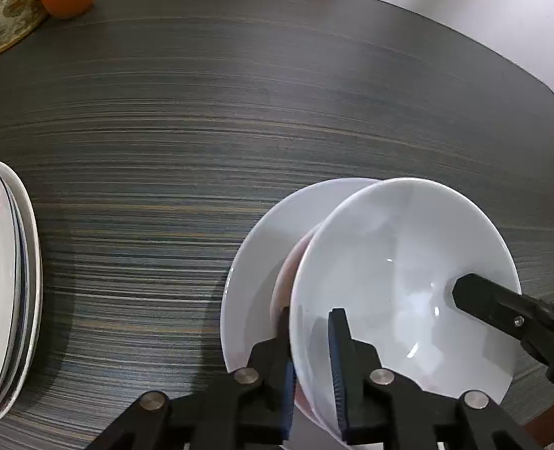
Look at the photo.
<question>From where this photo was taken, how far away is the point at (211, 402)?</question>
<answer>6.6 centimetres</answer>
<question>Which is closer: the point at (516, 212), the point at (540, 317)?</question>
<answer>The point at (540, 317)</answer>
<question>How far back from the lens is the point at (365, 331)?</question>
<answer>13.7 centimetres</answer>
<question>need distance the point at (195, 266) to the point at (472, 222)</question>
<answer>15.9 centimetres</answer>
<question>How far does the point at (195, 266) lie from the point of view of this shot?</question>
<answer>18.4 centimetres</answer>
